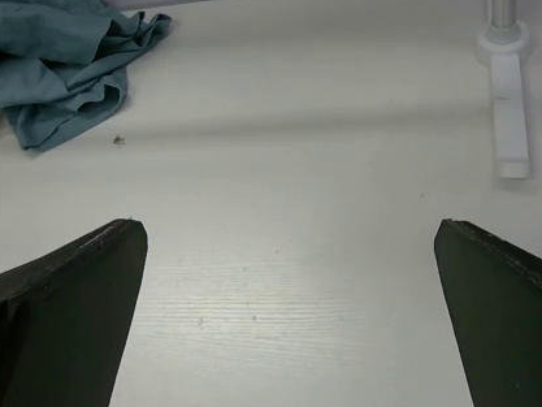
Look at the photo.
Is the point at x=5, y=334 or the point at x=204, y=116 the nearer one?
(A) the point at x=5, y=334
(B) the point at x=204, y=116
(A) the point at x=5, y=334
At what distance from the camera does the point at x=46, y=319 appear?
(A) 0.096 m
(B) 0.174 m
(A) 0.096 m
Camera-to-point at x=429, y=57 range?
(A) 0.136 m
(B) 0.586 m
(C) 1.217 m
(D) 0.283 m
(B) 0.586 m
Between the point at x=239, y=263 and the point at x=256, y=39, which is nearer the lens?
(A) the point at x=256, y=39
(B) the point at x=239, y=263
(B) the point at x=239, y=263
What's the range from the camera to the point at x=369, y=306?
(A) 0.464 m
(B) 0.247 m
(A) 0.464 m
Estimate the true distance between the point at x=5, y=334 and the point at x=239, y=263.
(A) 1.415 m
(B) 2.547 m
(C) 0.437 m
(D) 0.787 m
(C) 0.437 m
